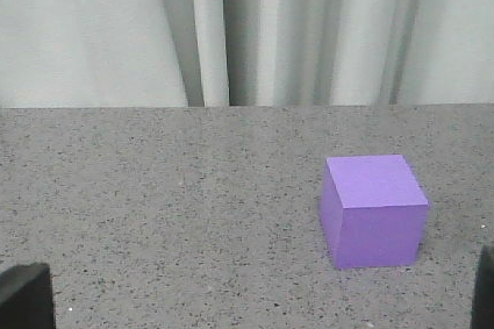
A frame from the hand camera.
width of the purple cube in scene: 83 mm
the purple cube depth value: 391 mm
